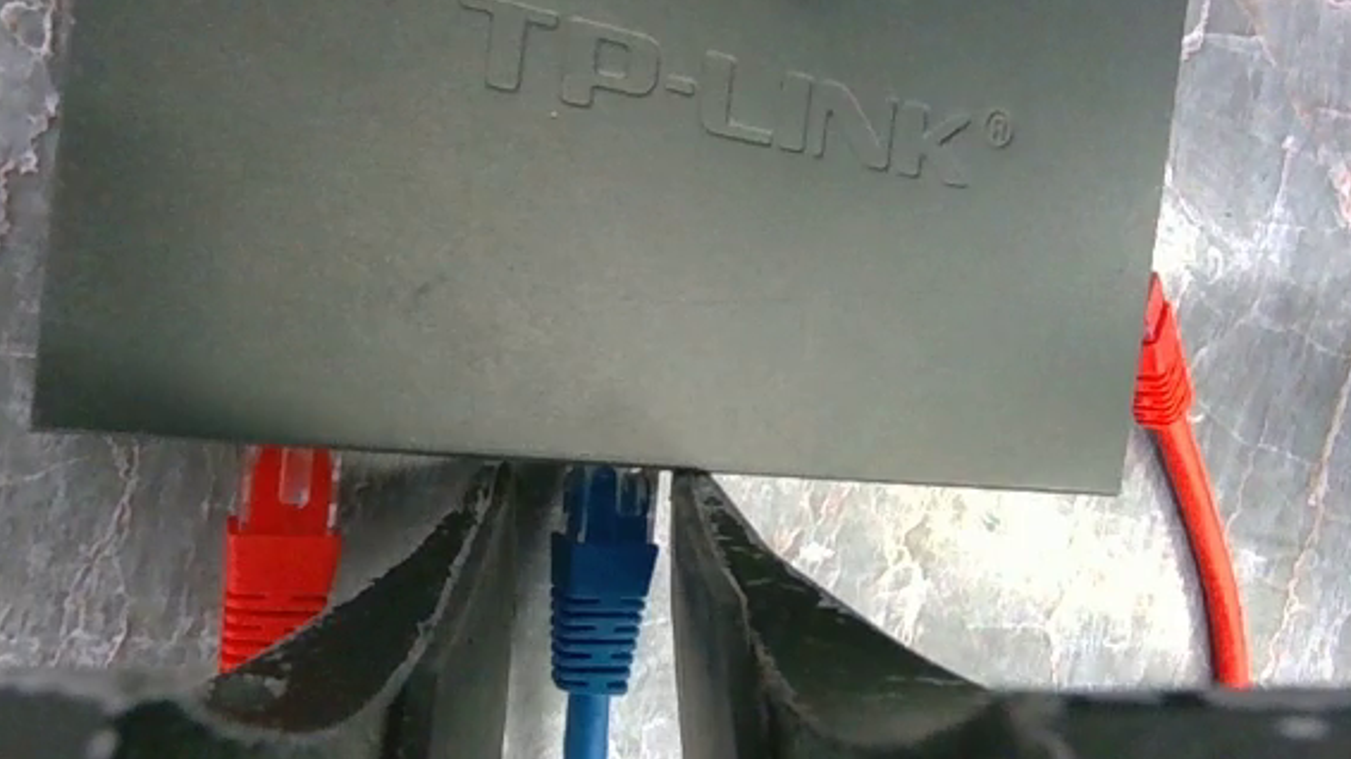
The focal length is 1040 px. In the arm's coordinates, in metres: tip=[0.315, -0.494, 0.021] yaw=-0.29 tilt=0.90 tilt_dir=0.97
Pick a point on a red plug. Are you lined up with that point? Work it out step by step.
Red plug: pixel (282, 547)
Going straight down, the gripper lands at: (592, 489)
Error right in the image ~ -0.043 m
Error up in the image ~ -0.004 m
Image right, in the arm's axes = (cos(yaw), sin(yaw)) = (cos(-0.29), sin(-0.29)) = (0.958, -0.286)
Image up, in the arm's axes = (-sin(yaw), cos(yaw)) = (0.286, 0.958)
Move = error right * image right + error up * image up = -0.043 * (0.958, -0.286) + (-0.004) * (0.286, 0.958) = (-0.042, 0.008) m
Goal = tip + move = (0.315, -0.494) + (-0.042, 0.008) = (0.273, -0.486) m
Length of the move = sqrt((-0.042)**2 + 0.008**2) = 0.043 m
Lined up (within 0.02 m)? 0.043 >= 0.02, so no
